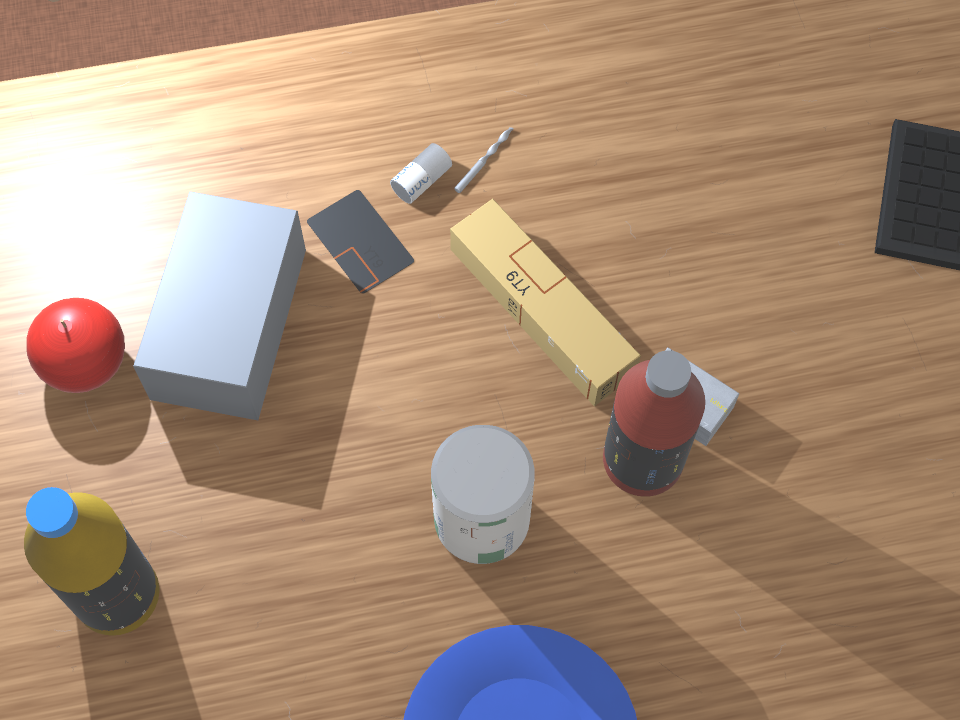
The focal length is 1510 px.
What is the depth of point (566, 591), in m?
1.15
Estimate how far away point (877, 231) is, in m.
1.28
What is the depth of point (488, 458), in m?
1.08
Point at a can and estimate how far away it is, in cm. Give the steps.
Position in the image: (482, 493)
Opposite edges: (432, 494), (532, 494)
Span in the image = 532 - 432 = 100 px
Real span: about 7.1 cm
Depth = focal length * real span / span in the image = 1510 * 7.1 / 100 = 107.2 cm
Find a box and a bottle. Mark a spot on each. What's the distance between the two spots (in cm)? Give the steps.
Box: at (543, 301), depth: about 120.9 cm
Bottle: at (653, 424), depth: about 106.5 cm
Gap across the image: about 11.7 cm
Depth gap = 120.9 - 106.5 = 14.4 cm
Total distance = sqrt(gap across the image^2 + depth gap^2) = sqrt(11.7^2 + 14.4^2) = 18.6 cm
